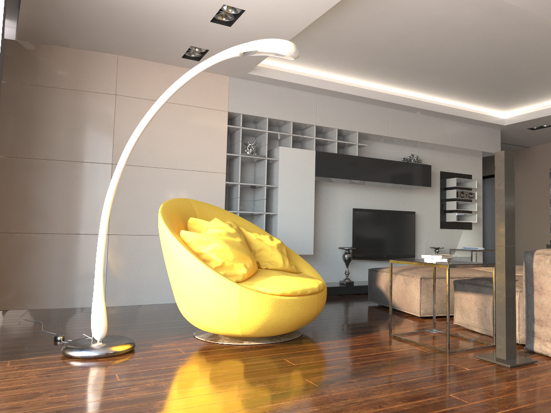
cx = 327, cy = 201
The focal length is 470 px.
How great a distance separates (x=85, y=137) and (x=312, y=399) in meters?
3.70

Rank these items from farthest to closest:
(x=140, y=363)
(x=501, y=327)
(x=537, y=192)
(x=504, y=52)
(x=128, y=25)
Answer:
(x=537, y=192), (x=504, y=52), (x=128, y=25), (x=501, y=327), (x=140, y=363)

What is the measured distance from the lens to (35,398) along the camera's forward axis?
6.73ft

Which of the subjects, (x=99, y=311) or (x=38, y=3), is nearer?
(x=99, y=311)

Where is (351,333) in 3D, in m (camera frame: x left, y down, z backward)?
(-0.18, 0.99, -3.57)

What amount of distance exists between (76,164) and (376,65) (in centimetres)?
333

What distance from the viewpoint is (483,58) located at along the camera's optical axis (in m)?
5.15

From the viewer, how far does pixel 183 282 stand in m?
2.90

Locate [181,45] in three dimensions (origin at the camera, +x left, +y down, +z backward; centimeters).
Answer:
(139, -148, -449)

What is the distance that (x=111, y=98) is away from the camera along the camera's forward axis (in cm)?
470

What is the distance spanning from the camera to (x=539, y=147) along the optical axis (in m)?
8.85

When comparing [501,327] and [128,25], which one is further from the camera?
[128,25]

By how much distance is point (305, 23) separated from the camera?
3962 mm

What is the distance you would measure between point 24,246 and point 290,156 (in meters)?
2.86

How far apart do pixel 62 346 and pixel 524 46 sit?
4.80 meters

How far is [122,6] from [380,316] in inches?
133

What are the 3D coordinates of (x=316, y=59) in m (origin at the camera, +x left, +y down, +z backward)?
(0.12, -1.59, -5.29)

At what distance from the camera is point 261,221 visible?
217 inches

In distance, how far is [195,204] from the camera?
380 cm

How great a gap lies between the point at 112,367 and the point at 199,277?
65cm

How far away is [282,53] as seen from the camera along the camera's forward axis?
2461mm

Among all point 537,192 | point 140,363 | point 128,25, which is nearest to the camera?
point 140,363

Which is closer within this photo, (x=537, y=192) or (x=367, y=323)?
(x=367, y=323)
